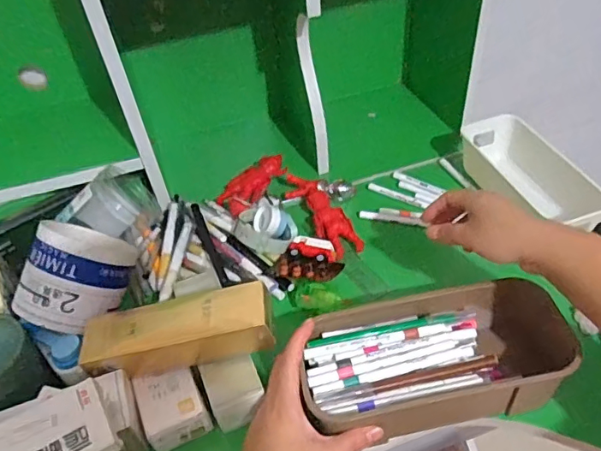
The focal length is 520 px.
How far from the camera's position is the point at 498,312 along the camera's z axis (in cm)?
51.7

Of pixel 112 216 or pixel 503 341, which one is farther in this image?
pixel 112 216

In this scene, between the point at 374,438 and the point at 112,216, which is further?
the point at 112,216

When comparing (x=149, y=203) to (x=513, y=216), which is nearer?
(x=513, y=216)

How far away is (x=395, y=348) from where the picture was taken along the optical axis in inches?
18.33

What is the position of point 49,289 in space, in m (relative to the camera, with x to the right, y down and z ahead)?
(-0.233, 0.060, 0.498)

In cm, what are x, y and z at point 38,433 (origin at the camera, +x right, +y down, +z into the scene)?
(-20.1, 16.0, 40.6)

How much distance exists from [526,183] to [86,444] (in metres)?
0.61

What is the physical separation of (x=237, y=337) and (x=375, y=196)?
0.979 ft

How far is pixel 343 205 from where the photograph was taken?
69.7 centimetres

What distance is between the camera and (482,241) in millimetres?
455

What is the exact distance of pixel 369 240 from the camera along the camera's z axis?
66.2 cm

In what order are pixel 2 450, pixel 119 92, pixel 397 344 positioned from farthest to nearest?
pixel 119 92
pixel 397 344
pixel 2 450

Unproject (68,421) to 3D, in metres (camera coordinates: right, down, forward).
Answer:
(-0.180, 0.153, 0.410)

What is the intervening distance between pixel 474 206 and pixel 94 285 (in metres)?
0.36

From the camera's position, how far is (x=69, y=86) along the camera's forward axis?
742 mm

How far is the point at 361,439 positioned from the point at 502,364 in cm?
18.6

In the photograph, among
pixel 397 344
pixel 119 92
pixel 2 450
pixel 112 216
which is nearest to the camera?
pixel 2 450

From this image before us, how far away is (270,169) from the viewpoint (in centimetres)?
72.6

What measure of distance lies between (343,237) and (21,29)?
0.49 m

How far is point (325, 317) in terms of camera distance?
536 mm

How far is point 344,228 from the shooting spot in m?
0.65

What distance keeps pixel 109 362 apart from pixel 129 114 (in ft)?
0.89
